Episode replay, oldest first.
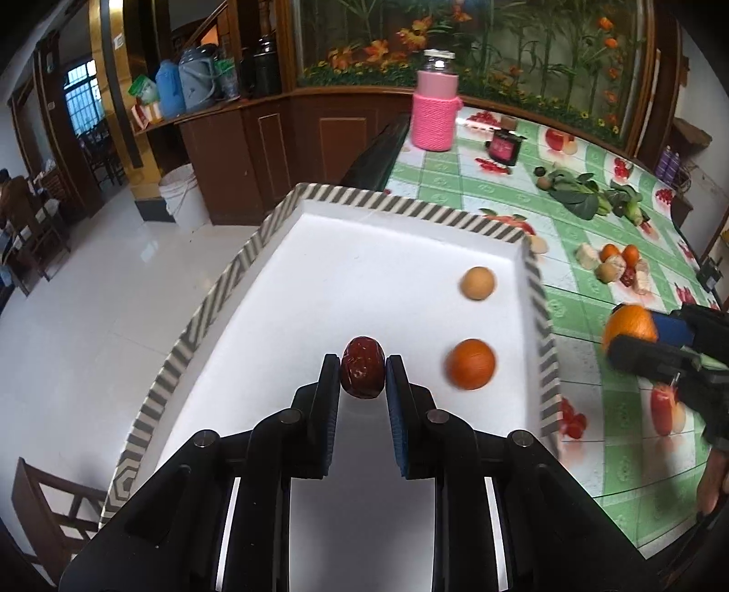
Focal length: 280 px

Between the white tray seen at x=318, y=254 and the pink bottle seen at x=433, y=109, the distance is 33.5 cm.
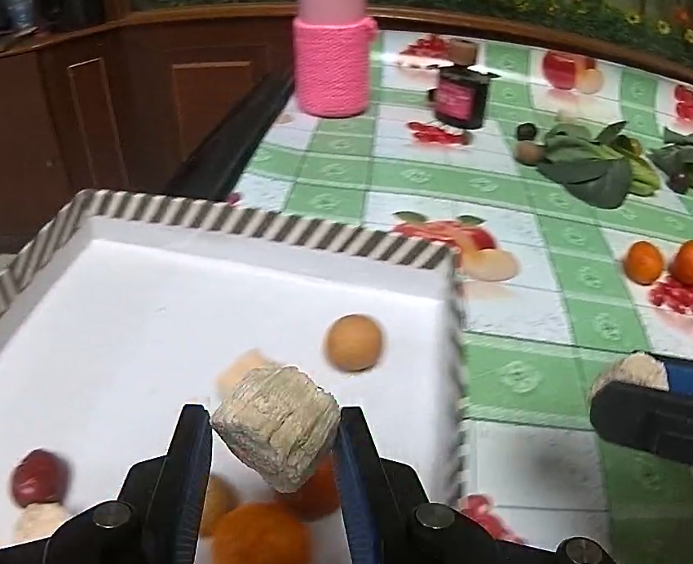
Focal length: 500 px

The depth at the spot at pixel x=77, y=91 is 118.9 cm.
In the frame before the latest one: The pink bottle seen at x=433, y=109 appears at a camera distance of 37.0 cm.
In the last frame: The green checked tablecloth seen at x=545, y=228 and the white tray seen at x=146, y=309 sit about 29.1 cm from each other.
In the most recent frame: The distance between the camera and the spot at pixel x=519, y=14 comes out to 118.0 cm.
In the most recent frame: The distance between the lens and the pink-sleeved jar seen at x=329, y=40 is 44.6 cm.
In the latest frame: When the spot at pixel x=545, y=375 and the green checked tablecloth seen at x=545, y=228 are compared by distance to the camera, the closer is the spot at pixel x=545, y=375.
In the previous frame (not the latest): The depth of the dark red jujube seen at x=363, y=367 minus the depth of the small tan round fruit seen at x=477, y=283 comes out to -8.8 cm.
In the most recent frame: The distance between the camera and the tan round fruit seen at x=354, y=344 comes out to 22.6 cm.
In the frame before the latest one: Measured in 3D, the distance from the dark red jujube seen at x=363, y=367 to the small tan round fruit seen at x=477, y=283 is 13.0 cm.
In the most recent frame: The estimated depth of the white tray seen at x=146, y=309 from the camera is 25.2 cm.
